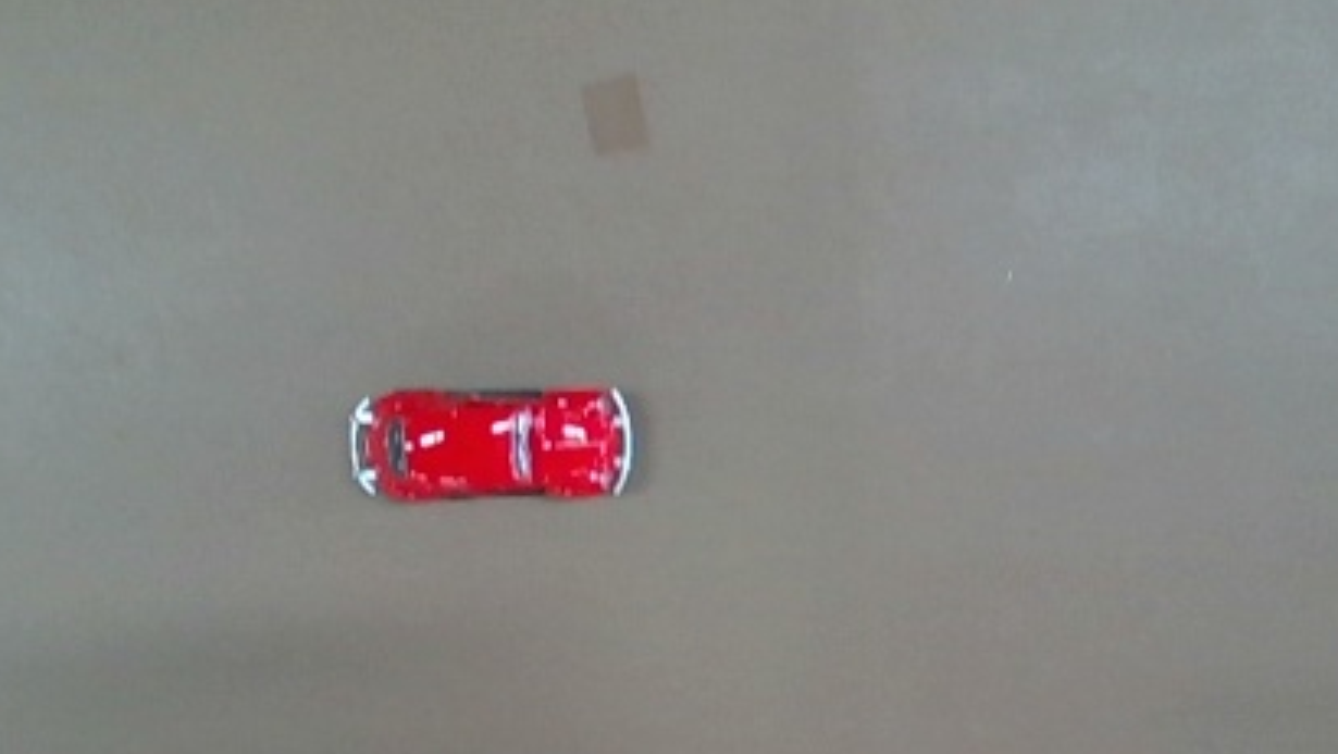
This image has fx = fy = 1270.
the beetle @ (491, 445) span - 0.12 m.
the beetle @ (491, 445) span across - 0.04 m.
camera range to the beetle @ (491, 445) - 0.51 m.
